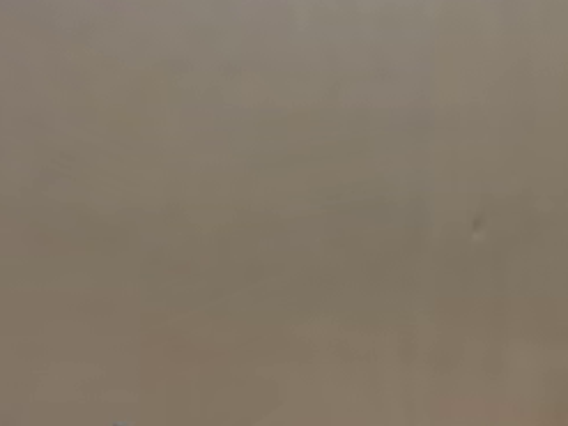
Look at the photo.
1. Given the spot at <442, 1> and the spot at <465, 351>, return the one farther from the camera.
spot at <465, 351>
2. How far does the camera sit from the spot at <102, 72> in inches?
21.4
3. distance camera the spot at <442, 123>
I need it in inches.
21.8
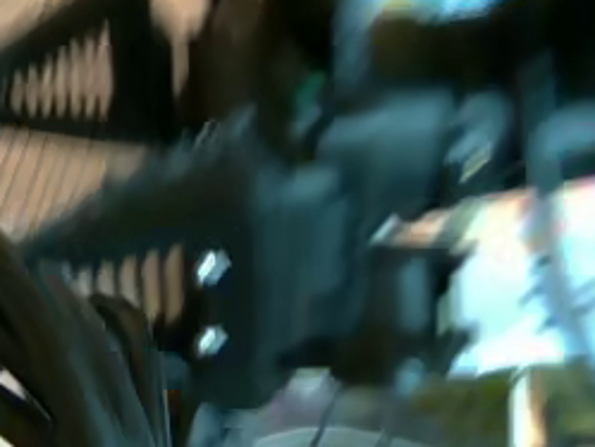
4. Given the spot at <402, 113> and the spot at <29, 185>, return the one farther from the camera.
spot at <29, 185>
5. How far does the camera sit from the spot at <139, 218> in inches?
5.9
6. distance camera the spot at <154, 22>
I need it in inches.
9.4
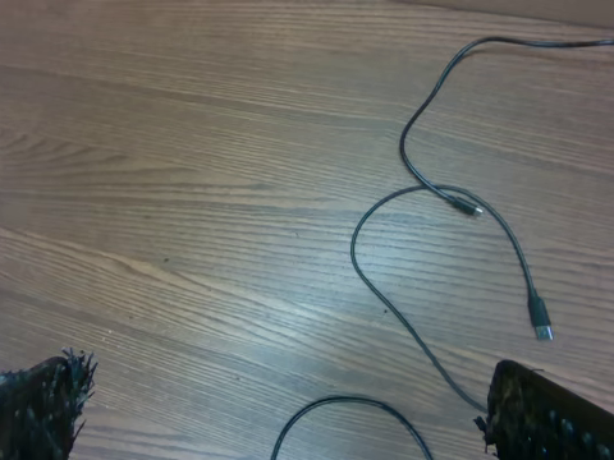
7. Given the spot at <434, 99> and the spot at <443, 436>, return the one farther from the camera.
spot at <434, 99>
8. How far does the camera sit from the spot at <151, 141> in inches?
19.6
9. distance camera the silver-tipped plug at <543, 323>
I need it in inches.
16.3
